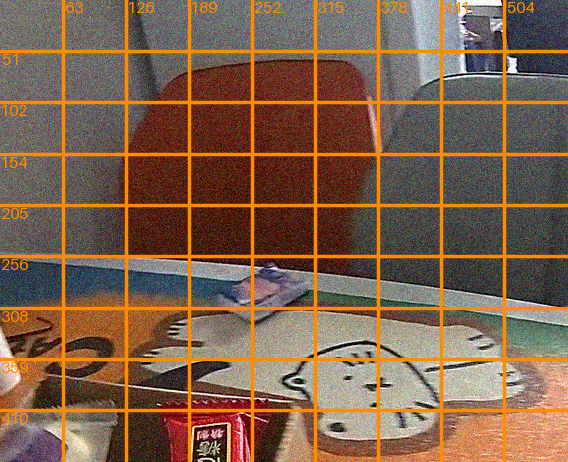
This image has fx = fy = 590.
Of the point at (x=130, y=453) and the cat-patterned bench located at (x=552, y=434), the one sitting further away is the cat-patterned bench located at (x=552, y=434).
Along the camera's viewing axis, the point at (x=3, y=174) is 890 millimetres out.
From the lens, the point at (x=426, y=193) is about 686 millimetres away.
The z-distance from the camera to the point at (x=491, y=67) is 1653 millimetres.
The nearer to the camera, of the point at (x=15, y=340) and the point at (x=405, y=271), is the point at (x=15, y=340).
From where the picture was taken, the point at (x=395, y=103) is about 962 millimetres away.
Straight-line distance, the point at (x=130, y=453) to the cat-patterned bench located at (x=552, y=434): 280 millimetres.
